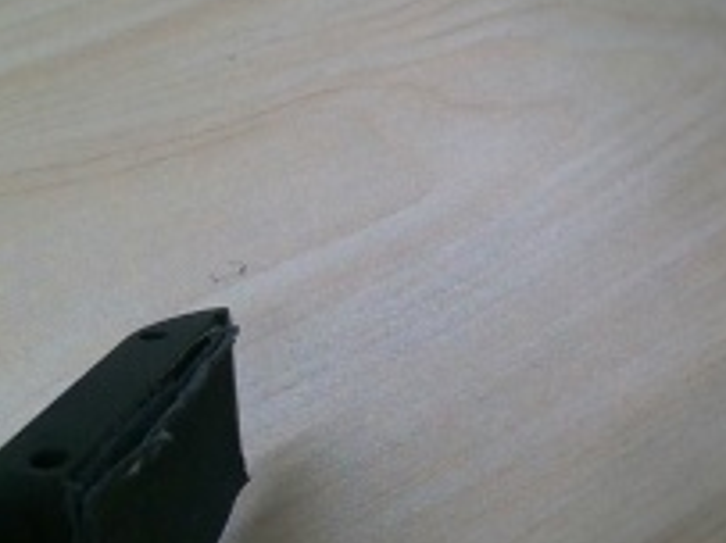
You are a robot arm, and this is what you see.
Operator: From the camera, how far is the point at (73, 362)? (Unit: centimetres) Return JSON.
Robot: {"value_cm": 12.7}
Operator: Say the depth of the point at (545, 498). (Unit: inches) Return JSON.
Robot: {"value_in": 4.4}
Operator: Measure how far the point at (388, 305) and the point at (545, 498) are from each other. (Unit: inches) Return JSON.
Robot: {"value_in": 1.6}
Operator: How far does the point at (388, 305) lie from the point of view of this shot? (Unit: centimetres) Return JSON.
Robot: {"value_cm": 12.8}
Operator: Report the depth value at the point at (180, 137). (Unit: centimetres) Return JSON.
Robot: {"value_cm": 14.6}
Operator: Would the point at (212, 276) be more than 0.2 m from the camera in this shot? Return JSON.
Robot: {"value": false}
